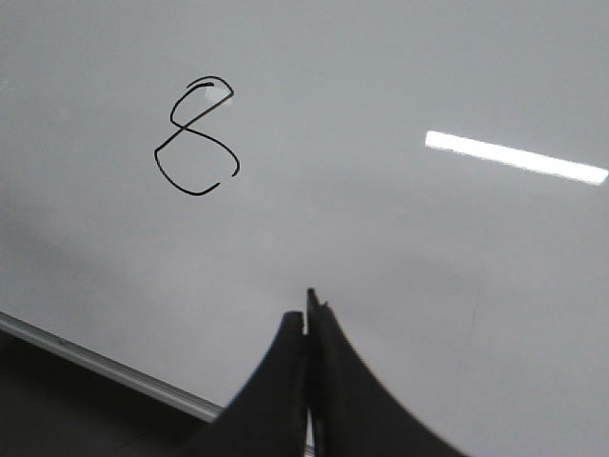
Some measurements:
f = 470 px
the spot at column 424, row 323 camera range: 35.3 centimetres
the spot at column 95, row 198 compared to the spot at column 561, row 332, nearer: the spot at column 561, row 332
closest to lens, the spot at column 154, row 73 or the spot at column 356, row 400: the spot at column 356, row 400
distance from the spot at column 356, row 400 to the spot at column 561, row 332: 30.6 centimetres
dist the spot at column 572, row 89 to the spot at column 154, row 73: 32.3 centimetres
